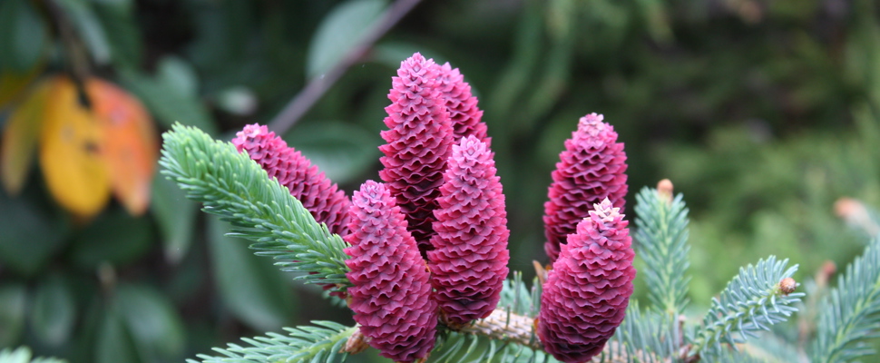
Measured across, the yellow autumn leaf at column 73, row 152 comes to 0.03 meters.
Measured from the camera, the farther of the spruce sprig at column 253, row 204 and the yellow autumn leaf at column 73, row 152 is the yellow autumn leaf.
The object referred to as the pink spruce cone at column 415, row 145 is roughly 0.04 meters long.
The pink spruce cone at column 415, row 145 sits 0.15 meters from the camera.
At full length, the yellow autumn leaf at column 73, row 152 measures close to 0.06 meters.
